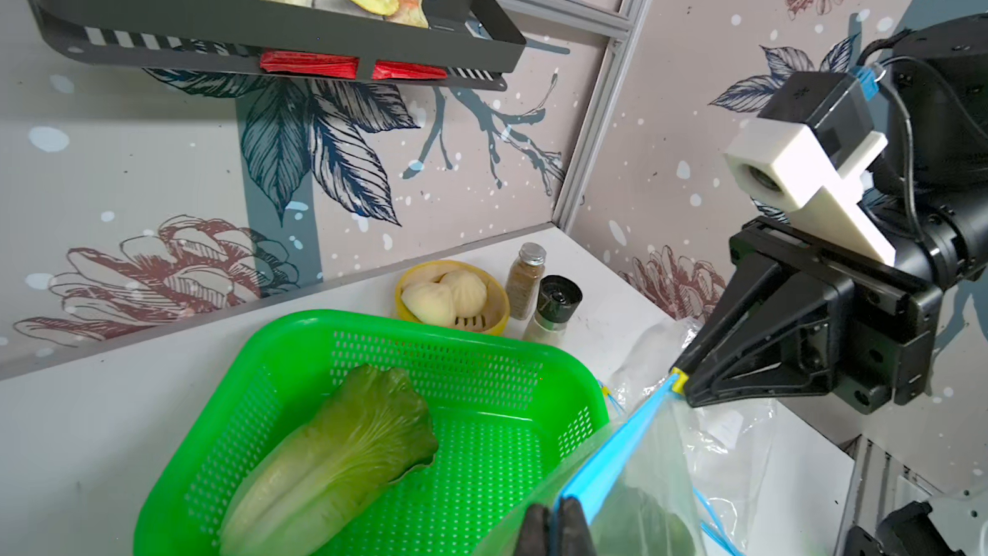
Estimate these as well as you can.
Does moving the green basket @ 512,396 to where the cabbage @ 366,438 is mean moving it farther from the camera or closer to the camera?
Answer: closer
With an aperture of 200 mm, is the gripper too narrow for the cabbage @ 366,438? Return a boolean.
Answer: False
